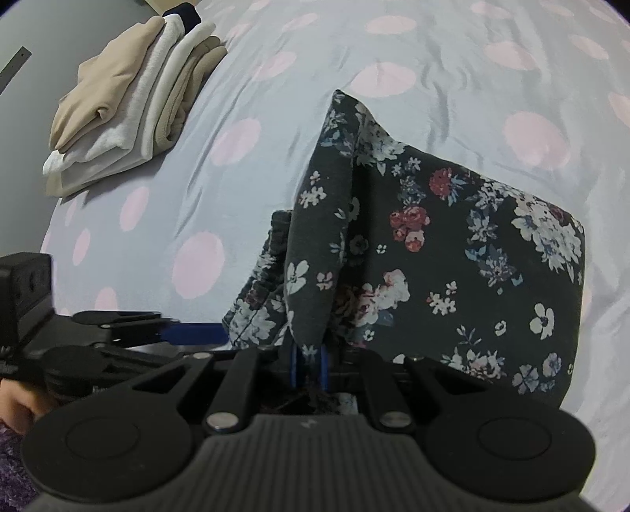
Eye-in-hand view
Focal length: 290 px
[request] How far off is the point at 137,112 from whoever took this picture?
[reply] 28.0 centimeters.
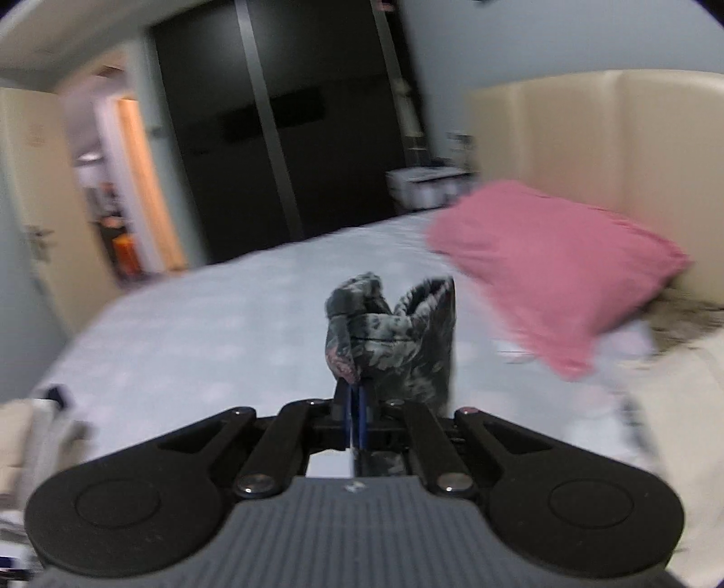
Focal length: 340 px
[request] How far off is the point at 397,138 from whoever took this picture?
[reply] 177.4 centimeters.
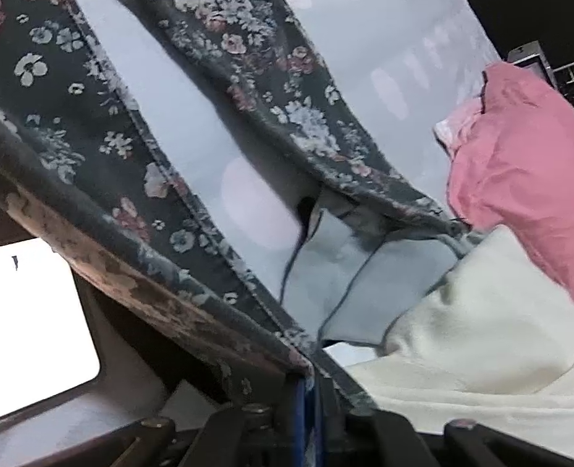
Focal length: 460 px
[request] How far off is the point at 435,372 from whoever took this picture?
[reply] 23.8 centimeters.
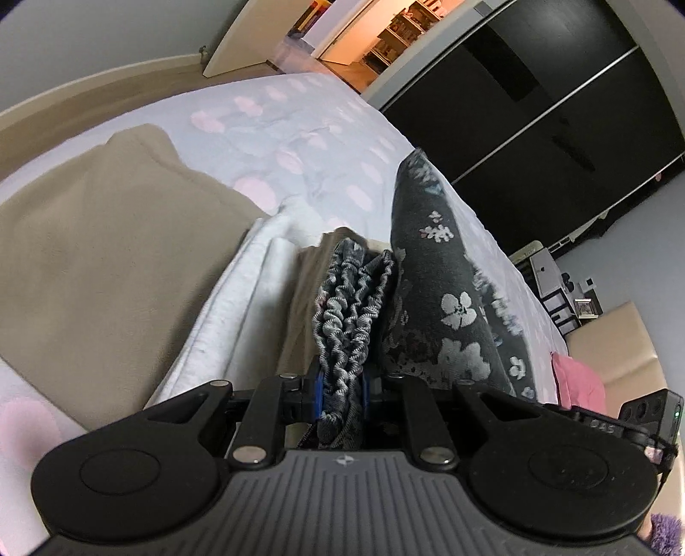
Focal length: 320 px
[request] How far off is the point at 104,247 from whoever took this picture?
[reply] 18.8 centimeters.
